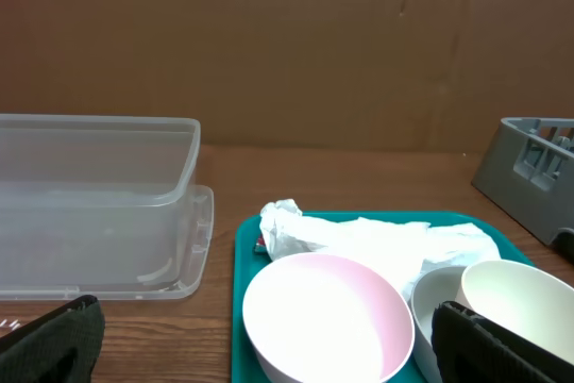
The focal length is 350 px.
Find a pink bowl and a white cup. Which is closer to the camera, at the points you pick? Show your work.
Pink bowl: at (328, 319), depth: about 28.5 cm
White cup: at (510, 292), depth: about 22.9 cm
Compare the depths: 22.9 < 28.5
Closer to the camera: white cup
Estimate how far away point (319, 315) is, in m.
0.287
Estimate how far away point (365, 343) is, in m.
0.265
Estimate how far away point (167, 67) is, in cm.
54.5
